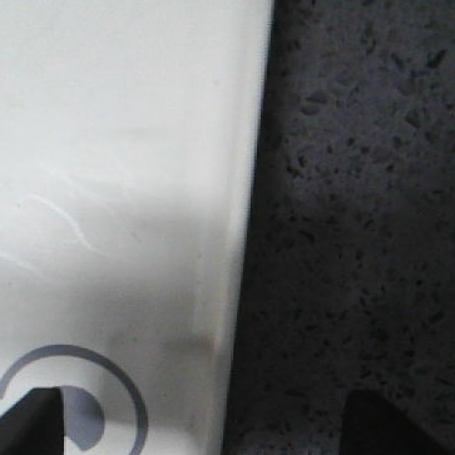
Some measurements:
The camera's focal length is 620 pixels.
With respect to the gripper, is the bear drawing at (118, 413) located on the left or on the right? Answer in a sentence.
In the photo, the bear drawing at (118, 413) is found to the left of the gripper.
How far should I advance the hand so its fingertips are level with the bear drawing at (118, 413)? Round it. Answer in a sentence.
To be level with the bear drawing at (118, 413), the gripper must still advance 0.02 m.
